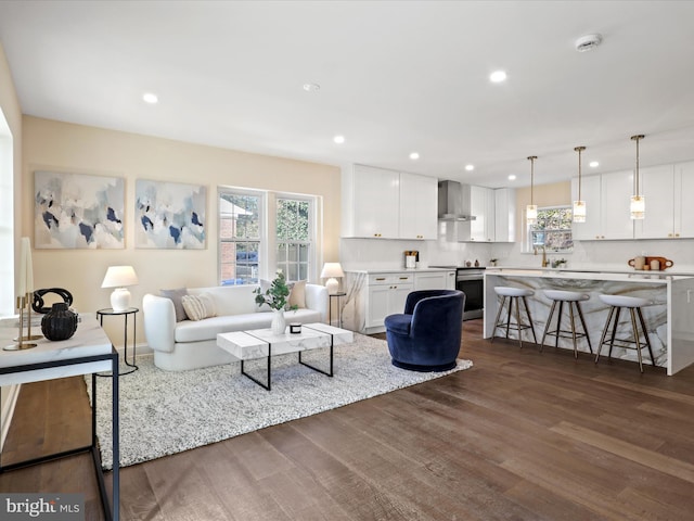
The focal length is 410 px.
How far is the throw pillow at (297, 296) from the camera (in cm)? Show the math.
Endpoints: (297, 281), (297, 308)
Real size ≈ 35.4 cm
Size in the image = 308 - 281 = 27 px
Depth = focal length × real size / size in the image = 410 × 35.4 / 27 = 537.6 cm
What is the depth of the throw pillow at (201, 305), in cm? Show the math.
Endpoints: (182, 306), (215, 306)
Real size ≈ 35.4 cm
Size in the image = 215 - 182 = 33 px
Depth = focal length × real size / size in the image = 410 × 35.4 / 33 = 439.8 cm
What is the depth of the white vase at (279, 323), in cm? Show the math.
Endpoints: (278, 310), (278, 335)
Real size ≈ 23.0 cm
Size in the image = 335 - 310 = 25 px
Depth = focal length × real size / size in the image = 410 × 23.0 / 25 = 377.2 cm
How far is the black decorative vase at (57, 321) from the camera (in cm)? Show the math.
Endpoints: (59, 302), (59, 341)
Real size ≈ 17.2 cm
Size in the image = 341 - 302 = 39 px
Depth = focal length × real size / size in the image = 410 × 17.2 / 39 = 180.8 cm
